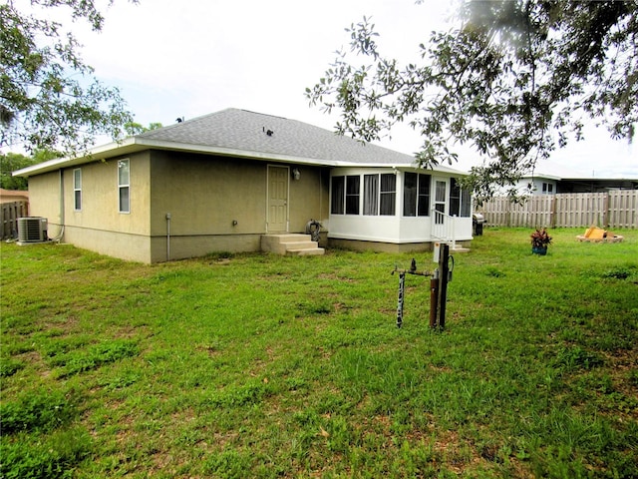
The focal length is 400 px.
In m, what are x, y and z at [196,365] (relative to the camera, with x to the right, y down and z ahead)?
(-1.15, 1.18, 3.71)

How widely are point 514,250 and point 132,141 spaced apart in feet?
33.1

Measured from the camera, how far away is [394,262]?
915 cm

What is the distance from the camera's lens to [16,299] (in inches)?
245

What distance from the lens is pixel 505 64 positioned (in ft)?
14.6

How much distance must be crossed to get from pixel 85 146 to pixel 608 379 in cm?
764

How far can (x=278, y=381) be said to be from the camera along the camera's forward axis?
11.0 ft

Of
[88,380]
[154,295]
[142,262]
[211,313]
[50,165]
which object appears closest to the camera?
[88,380]

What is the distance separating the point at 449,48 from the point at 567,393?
11.2ft

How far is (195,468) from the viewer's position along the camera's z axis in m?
2.35

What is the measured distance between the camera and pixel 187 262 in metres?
9.08

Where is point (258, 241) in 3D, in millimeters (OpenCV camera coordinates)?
(-1663, 69, 10906)

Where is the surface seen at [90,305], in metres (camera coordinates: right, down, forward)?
(-3.40, 0.99, 5.88)

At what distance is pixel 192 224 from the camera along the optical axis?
32.0ft

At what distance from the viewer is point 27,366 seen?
3.89m

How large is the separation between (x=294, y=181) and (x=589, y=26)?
26.5 ft

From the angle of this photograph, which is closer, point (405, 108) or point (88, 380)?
point (88, 380)

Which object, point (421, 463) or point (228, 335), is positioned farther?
point (228, 335)

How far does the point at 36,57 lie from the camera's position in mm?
5566

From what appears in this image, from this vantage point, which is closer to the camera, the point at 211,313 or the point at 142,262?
the point at 211,313

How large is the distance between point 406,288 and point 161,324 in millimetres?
3718

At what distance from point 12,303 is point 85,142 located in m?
2.76

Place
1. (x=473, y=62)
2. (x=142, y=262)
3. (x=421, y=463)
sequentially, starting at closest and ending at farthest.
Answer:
(x=421, y=463)
(x=473, y=62)
(x=142, y=262)
